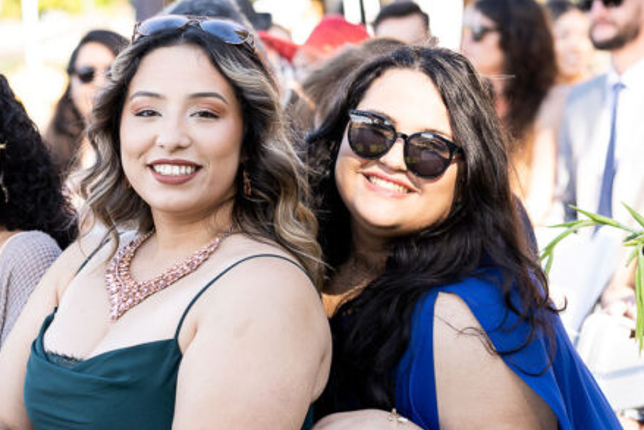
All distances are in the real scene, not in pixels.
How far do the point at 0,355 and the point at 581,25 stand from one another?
239 inches

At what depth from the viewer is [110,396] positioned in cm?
225

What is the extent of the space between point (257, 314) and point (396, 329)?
324 millimetres

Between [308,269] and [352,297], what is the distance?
0.17 m

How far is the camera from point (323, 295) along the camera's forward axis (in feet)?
8.74

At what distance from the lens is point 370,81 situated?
261cm

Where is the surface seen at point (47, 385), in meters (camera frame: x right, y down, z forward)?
(-0.47, 0.29, 2.34)

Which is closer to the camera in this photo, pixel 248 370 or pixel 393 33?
pixel 248 370

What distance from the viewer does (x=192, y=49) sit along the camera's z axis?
2393 millimetres

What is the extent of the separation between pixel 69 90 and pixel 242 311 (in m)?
4.11

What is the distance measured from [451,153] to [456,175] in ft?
0.18

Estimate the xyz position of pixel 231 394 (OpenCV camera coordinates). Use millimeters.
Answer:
(-141, 279, 2127)

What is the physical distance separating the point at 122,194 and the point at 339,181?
407mm

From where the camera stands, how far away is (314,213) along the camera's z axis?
99.0 inches

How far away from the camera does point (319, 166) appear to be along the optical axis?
2.67 meters

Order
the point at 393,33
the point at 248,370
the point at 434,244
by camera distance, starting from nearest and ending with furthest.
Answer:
1. the point at 248,370
2. the point at 434,244
3. the point at 393,33

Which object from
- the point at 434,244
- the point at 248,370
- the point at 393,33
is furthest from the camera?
the point at 393,33

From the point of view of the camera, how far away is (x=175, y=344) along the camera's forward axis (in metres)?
2.24

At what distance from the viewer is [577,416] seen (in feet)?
8.37

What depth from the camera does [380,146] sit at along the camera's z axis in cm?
248

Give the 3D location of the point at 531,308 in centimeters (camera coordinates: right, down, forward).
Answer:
(36, 17, 244)

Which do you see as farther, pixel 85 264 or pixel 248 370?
pixel 85 264

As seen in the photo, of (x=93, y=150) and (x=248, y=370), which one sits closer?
(x=248, y=370)
